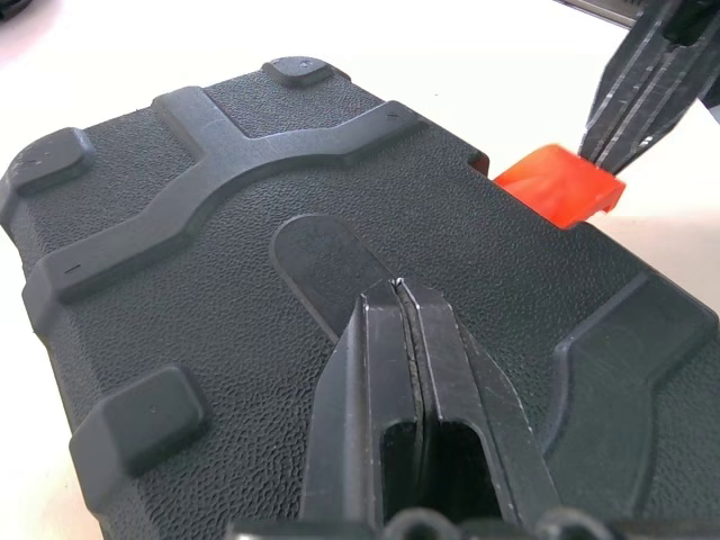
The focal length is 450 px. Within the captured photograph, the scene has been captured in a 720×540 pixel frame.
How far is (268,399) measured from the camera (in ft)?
0.308

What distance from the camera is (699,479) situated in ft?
0.291

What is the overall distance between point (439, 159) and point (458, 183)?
12mm

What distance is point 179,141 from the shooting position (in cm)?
16.2

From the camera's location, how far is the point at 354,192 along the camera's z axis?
0.425 ft

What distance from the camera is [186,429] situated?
88 mm

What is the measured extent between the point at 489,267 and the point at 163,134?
126 mm

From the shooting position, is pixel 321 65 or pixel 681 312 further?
pixel 321 65

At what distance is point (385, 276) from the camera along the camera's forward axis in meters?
0.112

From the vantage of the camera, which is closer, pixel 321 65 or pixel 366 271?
pixel 366 271

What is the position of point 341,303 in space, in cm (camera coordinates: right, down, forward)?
(-0.4, 0.7, 10.7)

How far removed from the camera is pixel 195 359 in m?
0.099

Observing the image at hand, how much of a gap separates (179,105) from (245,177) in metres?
0.071

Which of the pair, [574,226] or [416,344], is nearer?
[416,344]

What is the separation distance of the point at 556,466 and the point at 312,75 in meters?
0.165

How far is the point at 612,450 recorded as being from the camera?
9.1 centimetres

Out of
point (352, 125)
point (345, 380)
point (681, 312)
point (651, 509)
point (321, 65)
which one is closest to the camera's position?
point (345, 380)

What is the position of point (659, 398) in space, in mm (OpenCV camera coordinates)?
(67, 27, 97)

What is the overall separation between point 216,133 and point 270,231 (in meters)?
0.069

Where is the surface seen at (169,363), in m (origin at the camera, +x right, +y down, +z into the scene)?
(-0.042, 0.020, 0.098)

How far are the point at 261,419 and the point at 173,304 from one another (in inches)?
1.45

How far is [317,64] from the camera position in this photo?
187mm

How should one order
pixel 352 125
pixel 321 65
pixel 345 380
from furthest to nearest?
pixel 321 65 > pixel 352 125 > pixel 345 380
